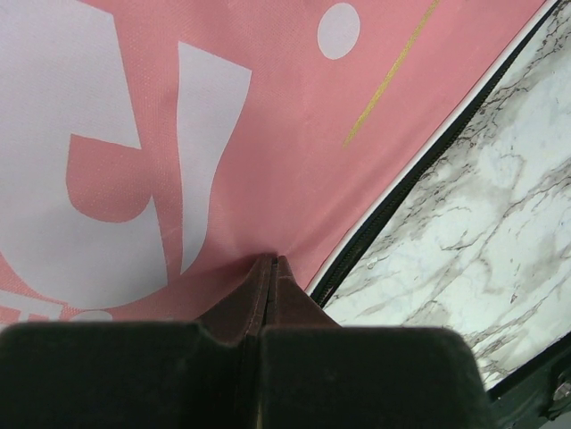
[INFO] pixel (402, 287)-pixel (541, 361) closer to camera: pixel (402, 287)
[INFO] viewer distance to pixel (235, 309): 8.9 cm
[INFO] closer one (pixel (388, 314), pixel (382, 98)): pixel (382, 98)
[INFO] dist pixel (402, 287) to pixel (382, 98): 11.7 cm
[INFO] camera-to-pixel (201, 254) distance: 13.3 cm
